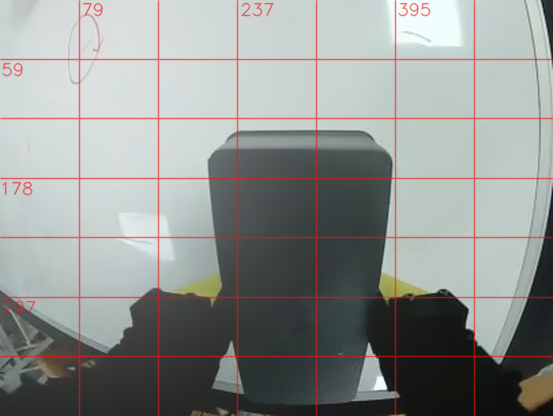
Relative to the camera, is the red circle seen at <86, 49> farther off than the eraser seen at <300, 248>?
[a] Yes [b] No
a
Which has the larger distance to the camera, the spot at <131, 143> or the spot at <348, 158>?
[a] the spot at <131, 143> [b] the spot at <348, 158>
a
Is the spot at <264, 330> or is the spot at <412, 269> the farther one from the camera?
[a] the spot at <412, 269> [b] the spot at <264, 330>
a
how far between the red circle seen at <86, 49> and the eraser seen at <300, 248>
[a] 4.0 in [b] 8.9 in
b
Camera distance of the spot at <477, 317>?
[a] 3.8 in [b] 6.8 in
b
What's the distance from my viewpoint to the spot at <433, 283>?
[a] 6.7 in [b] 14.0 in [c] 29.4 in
a
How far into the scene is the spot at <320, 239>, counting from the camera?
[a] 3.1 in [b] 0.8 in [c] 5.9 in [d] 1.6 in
a
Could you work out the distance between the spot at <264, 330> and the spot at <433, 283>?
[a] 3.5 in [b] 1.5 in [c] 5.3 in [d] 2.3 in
c
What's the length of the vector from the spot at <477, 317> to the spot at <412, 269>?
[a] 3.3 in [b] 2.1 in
a
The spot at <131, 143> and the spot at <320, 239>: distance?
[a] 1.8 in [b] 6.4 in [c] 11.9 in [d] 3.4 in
b
